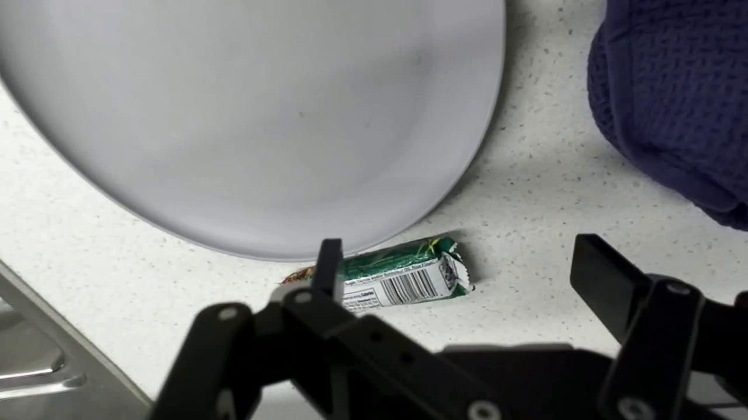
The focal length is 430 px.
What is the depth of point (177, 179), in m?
0.272
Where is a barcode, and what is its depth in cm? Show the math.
Location: (409, 287)
Opposite edges: (386, 294), (431, 282)
Apparent size = sqrt((431 - 386)**2 + (294 - 282)**2) = 47 px
True size ~ 3.1 cm
Distance = focal length * true size / apparent size = 430 * 3.1 / 47 = 28.4 cm
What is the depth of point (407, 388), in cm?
7.5
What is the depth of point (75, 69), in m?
0.234
